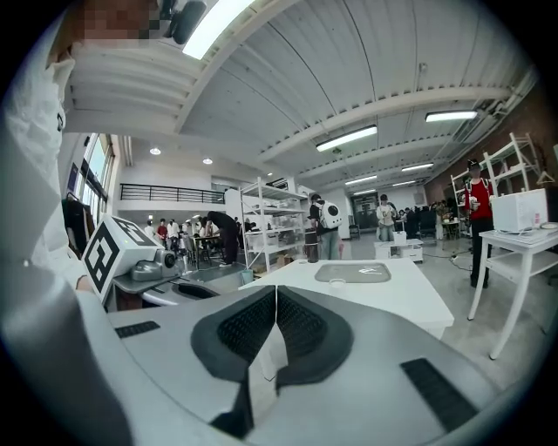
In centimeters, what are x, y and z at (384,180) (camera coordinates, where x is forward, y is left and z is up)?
(501.4, -491.6, 188.3)

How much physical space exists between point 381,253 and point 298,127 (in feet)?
10.145

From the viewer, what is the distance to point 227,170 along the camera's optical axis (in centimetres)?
812.1

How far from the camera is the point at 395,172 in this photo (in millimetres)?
4192

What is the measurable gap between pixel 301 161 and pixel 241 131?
2.091 metres

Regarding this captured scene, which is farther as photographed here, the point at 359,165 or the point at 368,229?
the point at 368,229

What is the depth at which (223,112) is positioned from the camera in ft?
5.588

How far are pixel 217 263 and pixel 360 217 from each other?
6.654 m

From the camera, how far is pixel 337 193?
590.0cm

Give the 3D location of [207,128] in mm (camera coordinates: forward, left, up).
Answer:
(1957, 1281, 1703)

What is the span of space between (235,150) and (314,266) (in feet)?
9.705

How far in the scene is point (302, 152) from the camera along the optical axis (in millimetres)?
3269

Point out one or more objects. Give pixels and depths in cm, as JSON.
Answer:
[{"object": "cup", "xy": [337, 283], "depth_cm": 40.4}]

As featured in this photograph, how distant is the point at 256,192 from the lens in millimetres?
2706

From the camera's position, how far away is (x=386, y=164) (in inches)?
156.42

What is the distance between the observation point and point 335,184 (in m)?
5.421

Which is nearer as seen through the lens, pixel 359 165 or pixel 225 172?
pixel 359 165

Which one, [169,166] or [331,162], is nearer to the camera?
[331,162]
